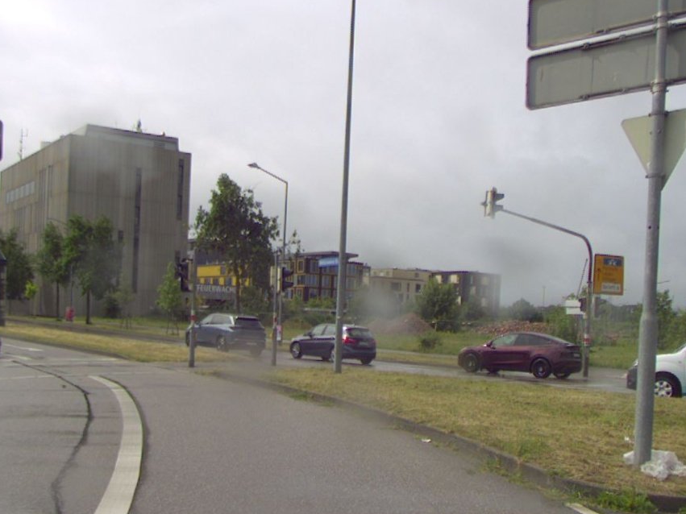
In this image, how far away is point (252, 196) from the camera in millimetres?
49965

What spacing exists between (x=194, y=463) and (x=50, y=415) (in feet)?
15.2

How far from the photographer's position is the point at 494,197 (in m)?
27.7

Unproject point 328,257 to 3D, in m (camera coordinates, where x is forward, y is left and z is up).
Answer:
(21.31, 0.43, -0.02)

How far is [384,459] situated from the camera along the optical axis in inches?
336

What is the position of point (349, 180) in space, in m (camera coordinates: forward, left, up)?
(20.80, -0.12, 1.86)

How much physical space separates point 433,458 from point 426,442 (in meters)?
1.10

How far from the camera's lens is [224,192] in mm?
48232

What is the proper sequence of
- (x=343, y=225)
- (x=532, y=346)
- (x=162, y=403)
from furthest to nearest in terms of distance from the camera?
(x=532, y=346) > (x=343, y=225) > (x=162, y=403)

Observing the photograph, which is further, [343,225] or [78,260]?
[78,260]

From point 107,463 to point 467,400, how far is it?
731cm

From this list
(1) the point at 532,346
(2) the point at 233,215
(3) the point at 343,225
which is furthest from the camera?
(2) the point at 233,215

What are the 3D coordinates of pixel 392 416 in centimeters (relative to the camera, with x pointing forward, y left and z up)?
(1195, -73, -231)

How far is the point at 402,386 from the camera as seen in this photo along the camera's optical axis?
1618 cm

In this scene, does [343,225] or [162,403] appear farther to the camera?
[343,225]

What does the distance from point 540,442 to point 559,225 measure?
23.2 metres

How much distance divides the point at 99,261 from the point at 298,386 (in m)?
62.1

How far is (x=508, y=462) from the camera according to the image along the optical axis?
8.45 metres

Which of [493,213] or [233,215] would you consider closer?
[493,213]

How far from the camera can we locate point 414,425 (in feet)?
36.6

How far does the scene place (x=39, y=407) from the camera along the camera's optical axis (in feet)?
41.5

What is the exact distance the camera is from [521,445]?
858cm

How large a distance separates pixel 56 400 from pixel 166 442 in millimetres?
5125
